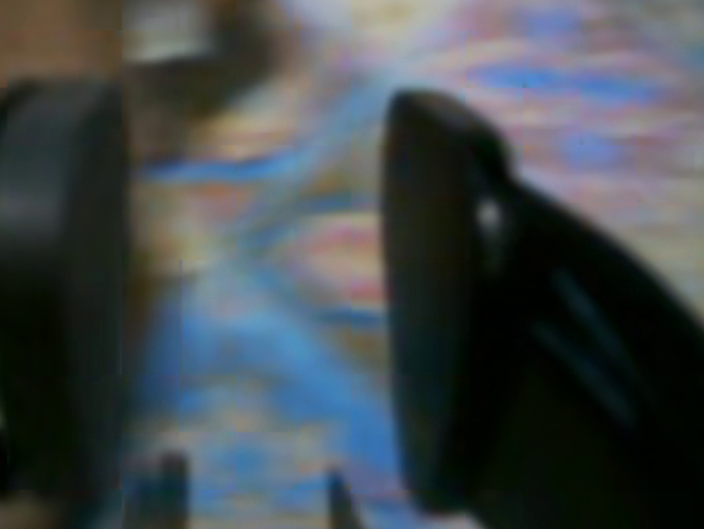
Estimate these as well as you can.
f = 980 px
> how far away is pixel (253, 391) from the camera in this shot
Tell me briefly.
Depth: 23.2 cm.
> Q: distance between pixel (205, 262) and pixel (504, 40)? Tell me briefly.
About 13.2 cm apart.
> Does the gap between the lens and pixel (504, 40) exceed 74 cm?
No.
> I need the actual distance from pixel (316, 476) to pixel (253, 391), not the on-screen one. Tell me briefly.
I get 2.4 cm.
